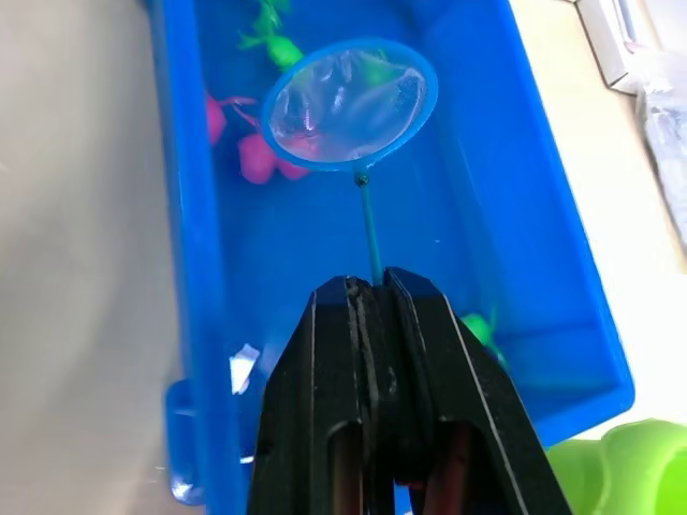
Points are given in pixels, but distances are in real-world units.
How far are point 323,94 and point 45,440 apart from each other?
6.59 inches

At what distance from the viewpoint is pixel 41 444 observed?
0.479ft

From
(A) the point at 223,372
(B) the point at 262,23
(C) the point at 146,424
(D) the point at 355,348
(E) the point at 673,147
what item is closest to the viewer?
(D) the point at 355,348

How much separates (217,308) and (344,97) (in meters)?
0.107

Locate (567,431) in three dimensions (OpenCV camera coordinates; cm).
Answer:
(10.3, 8.2, 19.0)

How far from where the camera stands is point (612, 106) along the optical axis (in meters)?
0.453

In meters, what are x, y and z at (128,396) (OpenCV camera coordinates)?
(-0.084, 0.056, 0.162)

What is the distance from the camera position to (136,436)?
159mm

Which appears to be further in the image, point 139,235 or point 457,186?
point 457,186

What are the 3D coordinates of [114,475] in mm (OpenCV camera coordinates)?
(-84, 82, 153)

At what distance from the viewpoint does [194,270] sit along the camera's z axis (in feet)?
0.399

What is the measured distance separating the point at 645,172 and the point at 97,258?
0.516 metres

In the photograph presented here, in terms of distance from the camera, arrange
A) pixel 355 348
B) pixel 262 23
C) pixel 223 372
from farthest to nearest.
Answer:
1. pixel 262 23
2. pixel 223 372
3. pixel 355 348

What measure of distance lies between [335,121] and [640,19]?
0.524m

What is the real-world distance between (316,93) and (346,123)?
1.7 centimetres

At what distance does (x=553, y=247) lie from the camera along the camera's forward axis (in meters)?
0.226

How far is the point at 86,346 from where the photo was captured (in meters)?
0.160

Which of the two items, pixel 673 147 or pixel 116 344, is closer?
pixel 116 344

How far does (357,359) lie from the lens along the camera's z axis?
0.062m

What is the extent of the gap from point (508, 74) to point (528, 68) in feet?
0.037

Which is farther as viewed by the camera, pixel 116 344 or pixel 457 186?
pixel 457 186

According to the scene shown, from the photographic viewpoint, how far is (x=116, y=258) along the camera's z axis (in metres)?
0.174

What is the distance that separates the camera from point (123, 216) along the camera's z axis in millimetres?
180
